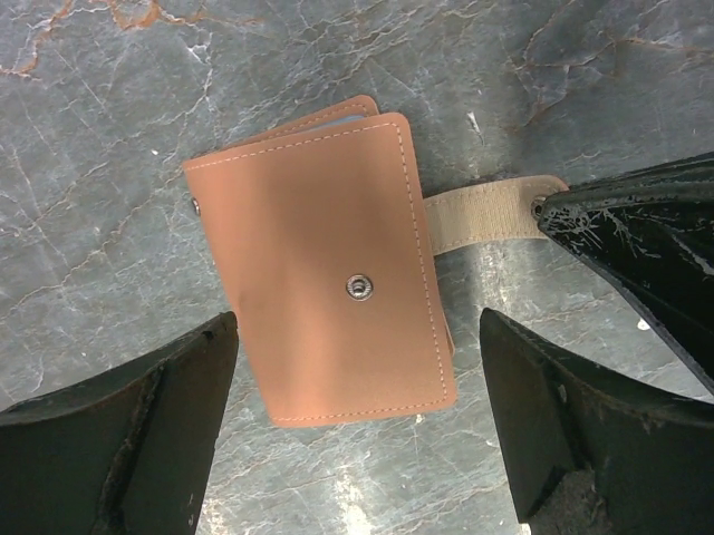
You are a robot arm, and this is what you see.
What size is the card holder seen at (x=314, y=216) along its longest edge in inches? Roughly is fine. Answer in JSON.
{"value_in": 4}

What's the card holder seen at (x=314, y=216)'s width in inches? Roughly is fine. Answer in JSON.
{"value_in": 3}

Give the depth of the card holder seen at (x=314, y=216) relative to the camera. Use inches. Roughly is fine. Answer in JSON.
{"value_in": 6}

